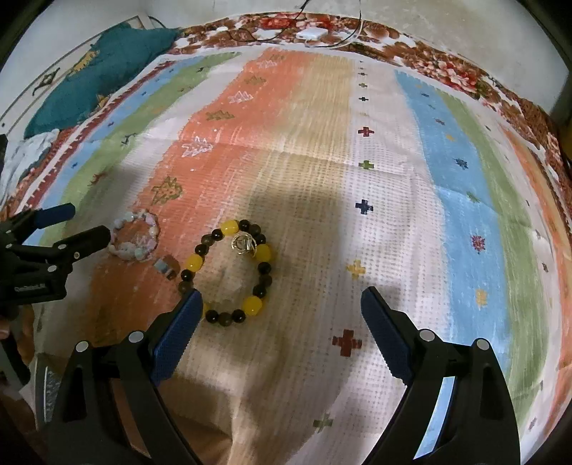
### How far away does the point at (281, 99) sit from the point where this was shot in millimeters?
Approx. 278 millimetres

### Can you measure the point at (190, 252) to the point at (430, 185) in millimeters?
Approx. 246 millimetres

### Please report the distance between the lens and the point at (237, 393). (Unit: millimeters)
Approx. 116 millimetres

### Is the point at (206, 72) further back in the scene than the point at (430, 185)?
Yes

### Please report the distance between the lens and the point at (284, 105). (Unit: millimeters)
Approx. 270 millimetres

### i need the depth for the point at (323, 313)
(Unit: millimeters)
Approx. 144 millimetres

